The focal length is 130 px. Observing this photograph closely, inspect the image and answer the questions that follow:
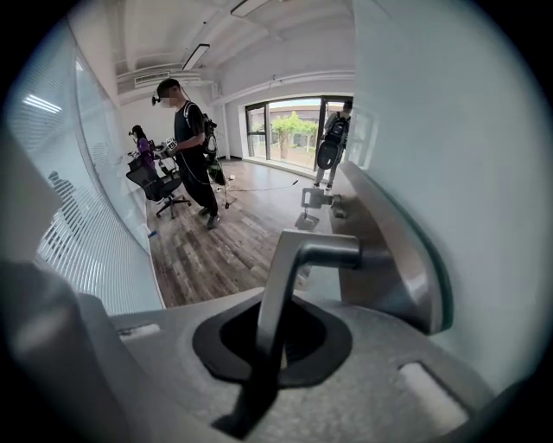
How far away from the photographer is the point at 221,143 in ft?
12.071

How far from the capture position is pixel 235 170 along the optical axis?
9.941 feet

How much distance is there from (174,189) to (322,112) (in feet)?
9.324

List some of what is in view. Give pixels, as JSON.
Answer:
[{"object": "metal plate", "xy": [393, 269]}]

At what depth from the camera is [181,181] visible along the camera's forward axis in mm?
1588

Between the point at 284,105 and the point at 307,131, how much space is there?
2.845 ft

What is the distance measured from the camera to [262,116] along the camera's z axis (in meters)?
2.859

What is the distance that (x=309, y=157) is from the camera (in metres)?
2.733

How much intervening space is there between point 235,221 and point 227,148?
340.7 cm

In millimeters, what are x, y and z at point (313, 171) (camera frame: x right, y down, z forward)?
(728, -1068, 2750)

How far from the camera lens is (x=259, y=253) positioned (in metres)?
1.205

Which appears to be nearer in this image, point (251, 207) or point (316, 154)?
point (251, 207)

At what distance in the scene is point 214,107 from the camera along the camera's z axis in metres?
2.951

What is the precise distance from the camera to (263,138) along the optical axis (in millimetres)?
3209

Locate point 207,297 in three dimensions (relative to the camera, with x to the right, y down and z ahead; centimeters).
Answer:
(-55.6, 59.2, 83.2)

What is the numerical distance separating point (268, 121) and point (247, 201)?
237.4 centimetres

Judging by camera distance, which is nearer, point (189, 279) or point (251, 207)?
point (189, 279)

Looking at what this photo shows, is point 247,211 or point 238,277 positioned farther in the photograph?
point 247,211
